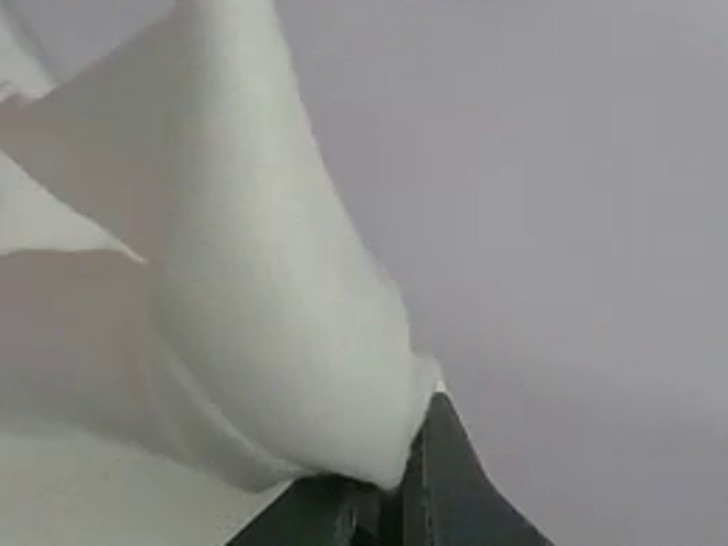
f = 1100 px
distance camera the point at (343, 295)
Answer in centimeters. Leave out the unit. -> 14.7
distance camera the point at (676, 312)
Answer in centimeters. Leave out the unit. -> 71.2
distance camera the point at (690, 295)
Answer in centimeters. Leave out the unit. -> 69.9
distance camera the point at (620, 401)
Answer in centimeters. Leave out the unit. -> 78.7
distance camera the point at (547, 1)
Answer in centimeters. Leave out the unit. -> 58.2
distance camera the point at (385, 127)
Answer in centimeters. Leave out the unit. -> 67.4
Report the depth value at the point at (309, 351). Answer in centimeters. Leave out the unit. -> 13.9
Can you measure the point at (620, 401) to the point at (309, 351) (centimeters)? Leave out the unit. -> 68.1
